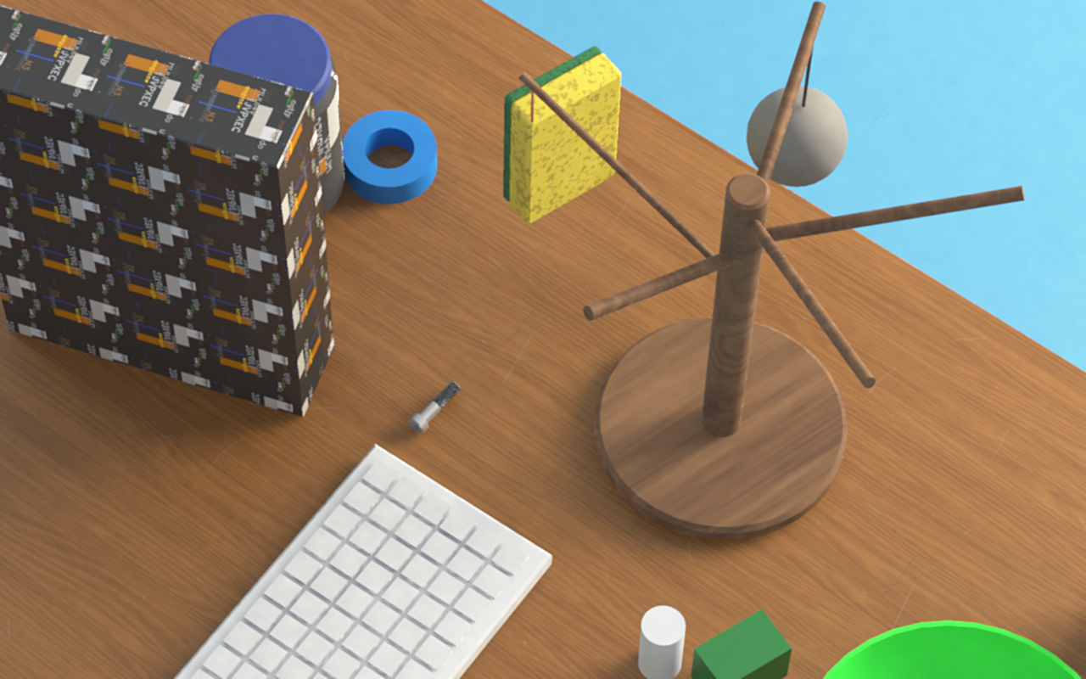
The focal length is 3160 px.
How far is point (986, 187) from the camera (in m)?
2.805
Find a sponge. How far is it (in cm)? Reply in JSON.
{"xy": [551, 144], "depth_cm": 182.5}
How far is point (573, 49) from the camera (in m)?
2.881
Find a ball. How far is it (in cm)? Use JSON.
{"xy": [803, 138], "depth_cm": 187.3}
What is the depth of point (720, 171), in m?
2.027
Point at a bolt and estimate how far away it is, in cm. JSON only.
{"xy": [433, 408], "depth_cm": 191.9}
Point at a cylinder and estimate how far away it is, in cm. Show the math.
Location: (661, 642)
Endpoints: (640, 640), (683, 644)
Size in pixels = sqrt((683 - 640)^2 + (644 - 640)^2) = 43 px
Actual size: about 2.5 cm
Distance = focal length * actual size / size in pixels = 3160 * 2.5 / 43 = 183.7 cm
